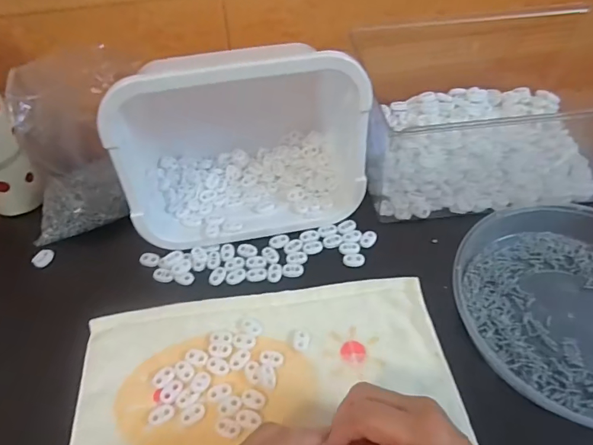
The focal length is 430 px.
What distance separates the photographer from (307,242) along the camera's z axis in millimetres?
487

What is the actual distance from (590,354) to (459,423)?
0.151 metres

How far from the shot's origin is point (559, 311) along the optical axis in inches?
16.76

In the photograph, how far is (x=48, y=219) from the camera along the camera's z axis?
19.41 inches

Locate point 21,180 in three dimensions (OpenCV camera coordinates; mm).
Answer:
(-333, -50, 511)

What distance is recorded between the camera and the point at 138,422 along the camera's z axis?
0.358m

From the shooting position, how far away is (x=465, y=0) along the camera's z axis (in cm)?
53.8

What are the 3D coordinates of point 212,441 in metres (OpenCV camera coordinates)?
(-0.070, 0.185, 0.347)

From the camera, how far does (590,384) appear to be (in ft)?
1.240

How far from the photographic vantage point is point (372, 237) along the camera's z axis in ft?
1.603

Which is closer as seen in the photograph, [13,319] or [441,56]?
[13,319]

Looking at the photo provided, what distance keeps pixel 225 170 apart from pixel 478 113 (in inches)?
13.13

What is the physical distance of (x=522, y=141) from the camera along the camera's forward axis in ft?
1.837

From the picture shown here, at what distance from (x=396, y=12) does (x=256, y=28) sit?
0.171 m

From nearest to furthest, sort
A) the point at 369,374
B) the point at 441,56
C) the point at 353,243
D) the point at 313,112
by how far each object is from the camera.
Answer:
the point at 369,374 → the point at 353,243 → the point at 313,112 → the point at 441,56

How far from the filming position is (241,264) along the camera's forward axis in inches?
18.43

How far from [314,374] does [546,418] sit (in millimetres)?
221

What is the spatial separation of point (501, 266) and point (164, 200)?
0.385 metres

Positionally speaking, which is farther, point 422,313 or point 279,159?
point 279,159

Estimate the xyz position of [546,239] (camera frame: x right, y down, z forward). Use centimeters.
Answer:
(27.7, 2.0, 48.1)

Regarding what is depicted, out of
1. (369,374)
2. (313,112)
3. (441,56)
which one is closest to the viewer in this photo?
(369,374)

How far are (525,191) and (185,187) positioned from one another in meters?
0.406

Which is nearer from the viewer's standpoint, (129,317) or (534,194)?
(129,317)
